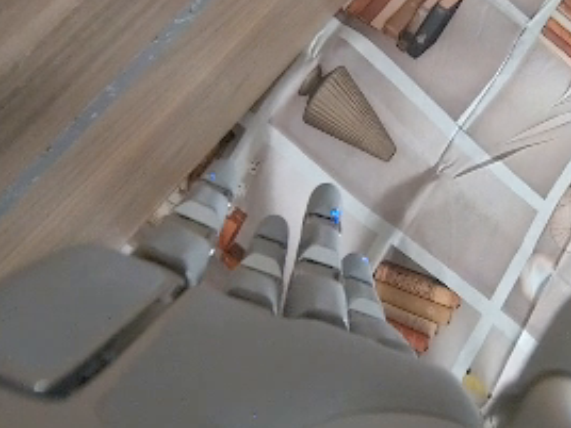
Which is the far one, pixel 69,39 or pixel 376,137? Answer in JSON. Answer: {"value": "pixel 376,137"}
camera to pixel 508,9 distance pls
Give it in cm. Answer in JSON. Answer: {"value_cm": 57}
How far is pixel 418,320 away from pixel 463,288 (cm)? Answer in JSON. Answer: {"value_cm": 7}
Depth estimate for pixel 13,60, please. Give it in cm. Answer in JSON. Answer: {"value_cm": 21}
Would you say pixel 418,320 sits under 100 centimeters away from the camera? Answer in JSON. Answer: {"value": true}
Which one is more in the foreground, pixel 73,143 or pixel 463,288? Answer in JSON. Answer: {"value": "pixel 73,143"}
